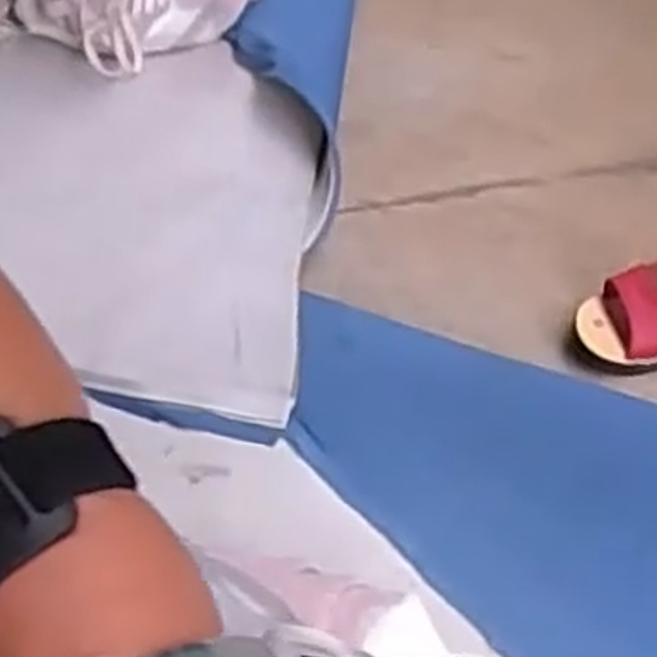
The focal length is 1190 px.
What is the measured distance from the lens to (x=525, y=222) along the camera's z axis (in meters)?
1.143

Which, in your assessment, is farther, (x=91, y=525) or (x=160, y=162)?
(x=160, y=162)

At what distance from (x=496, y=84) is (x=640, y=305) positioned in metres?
0.346

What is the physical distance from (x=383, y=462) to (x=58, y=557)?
67.3cm

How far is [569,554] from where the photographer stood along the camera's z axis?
2.904 ft

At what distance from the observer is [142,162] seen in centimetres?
114.6

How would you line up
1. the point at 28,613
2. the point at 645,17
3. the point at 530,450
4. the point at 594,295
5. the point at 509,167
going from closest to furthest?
the point at 28,613 < the point at 530,450 < the point at 594,295 < the point at 509,167 < the point at 645,17

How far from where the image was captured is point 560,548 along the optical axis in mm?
888

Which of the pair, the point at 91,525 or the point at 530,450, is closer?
the point at 91,525

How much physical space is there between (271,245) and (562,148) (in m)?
0.335

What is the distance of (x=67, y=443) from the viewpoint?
0.301 m

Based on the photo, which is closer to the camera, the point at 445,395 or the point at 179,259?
the point at 445,395

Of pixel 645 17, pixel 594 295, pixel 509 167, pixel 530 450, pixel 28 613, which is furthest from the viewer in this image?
pixel 645 17

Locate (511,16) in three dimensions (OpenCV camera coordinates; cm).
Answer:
(20.2, -34.3, 132.4)

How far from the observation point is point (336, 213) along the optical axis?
44.02 inches

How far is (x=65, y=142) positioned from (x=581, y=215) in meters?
0.497

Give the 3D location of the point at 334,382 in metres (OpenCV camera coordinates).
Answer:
(0.005, 0.044, 0.975)

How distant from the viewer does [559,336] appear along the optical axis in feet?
3.424

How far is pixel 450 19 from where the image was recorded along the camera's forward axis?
133.5 cm

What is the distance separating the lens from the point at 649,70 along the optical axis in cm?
124.8

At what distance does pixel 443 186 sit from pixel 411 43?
9.14 inches

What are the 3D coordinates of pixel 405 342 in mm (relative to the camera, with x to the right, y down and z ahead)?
(64, 12, 975)

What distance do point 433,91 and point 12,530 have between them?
1016 mm
